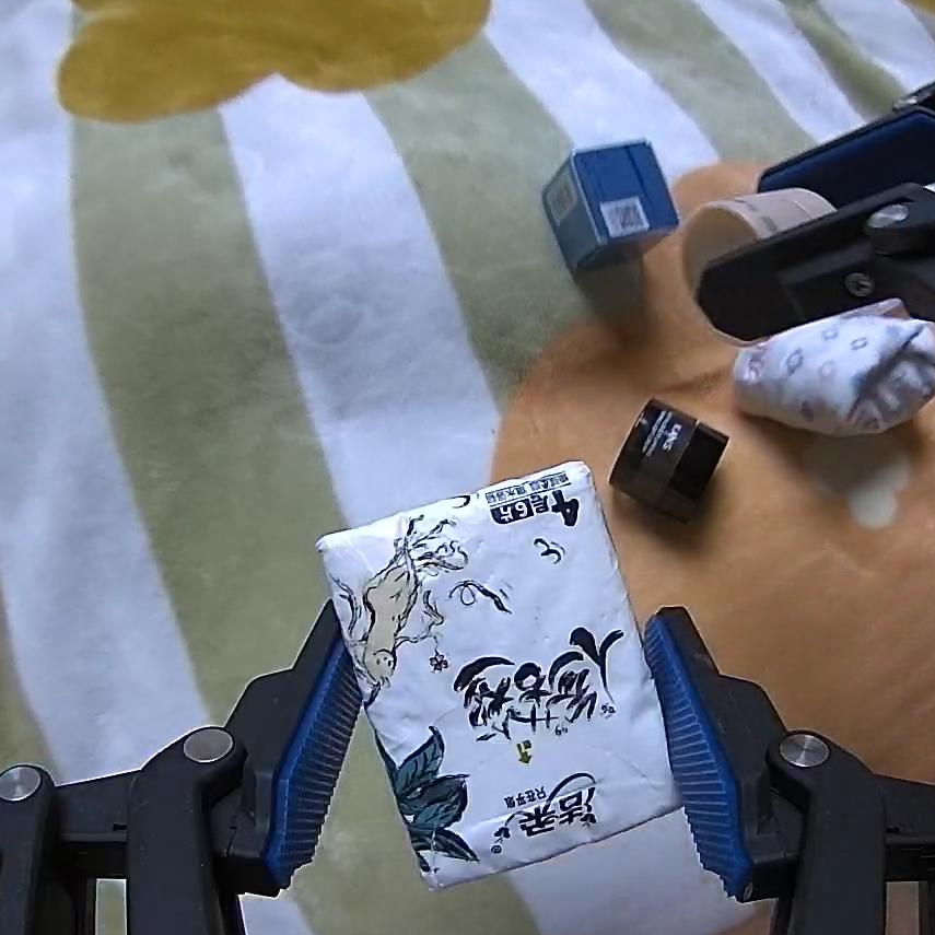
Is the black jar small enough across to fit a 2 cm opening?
no
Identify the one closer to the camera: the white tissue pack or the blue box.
The white tissue pack is in front.
